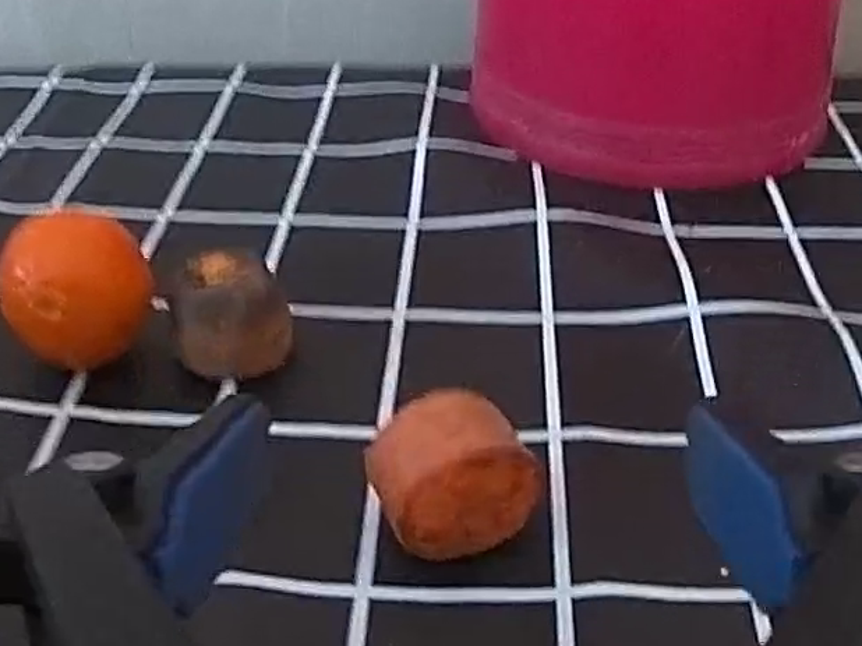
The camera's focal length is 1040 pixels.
The brown fruit seen at <449, 466> — how wide is it in reality, in inches?
1.1 inches

Guess how far the tangerine seen at <70, 271> is from the lens. I need it in inches.
9.0 inches

camera to the brown fruit seen at <449, 466> distance pls
I need it in inches.
7.3 inches

